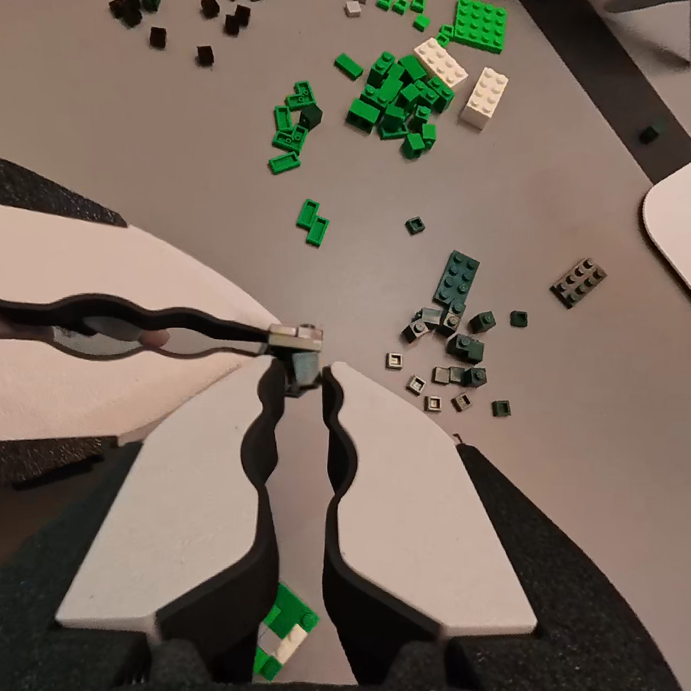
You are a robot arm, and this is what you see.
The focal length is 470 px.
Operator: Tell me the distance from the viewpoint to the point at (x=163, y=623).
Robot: 5.6 cm
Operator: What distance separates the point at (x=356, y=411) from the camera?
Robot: 10.4 cm
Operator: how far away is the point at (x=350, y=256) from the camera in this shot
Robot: 25.9 cm
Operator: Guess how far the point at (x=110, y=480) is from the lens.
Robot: 7.9 cm
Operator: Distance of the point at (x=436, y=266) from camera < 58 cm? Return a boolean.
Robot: True
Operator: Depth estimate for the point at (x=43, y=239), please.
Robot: 12.2 cm
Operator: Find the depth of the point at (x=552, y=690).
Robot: 5.4 cm
